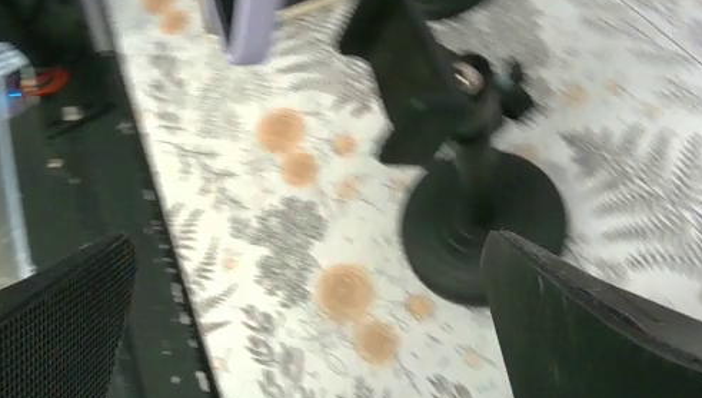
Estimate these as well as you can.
| the spot at pixel (130, 163) distance to camera | 52.4 centimeters. |
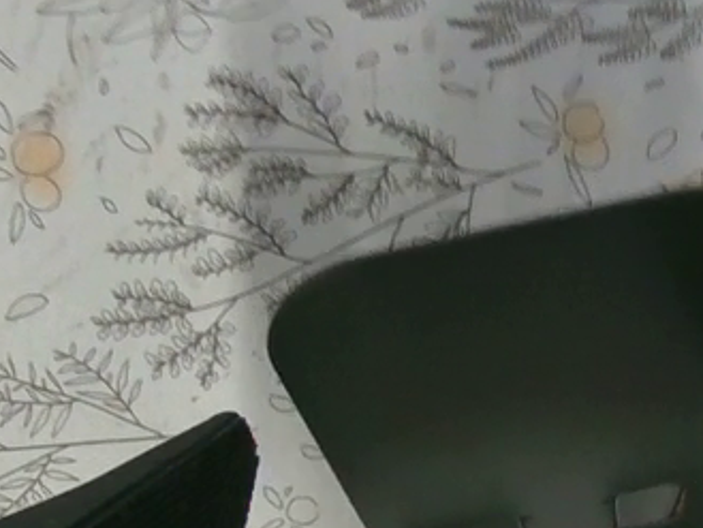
| the spot at pixel (77, 165) distance to camera | 25.1 centimeters. |
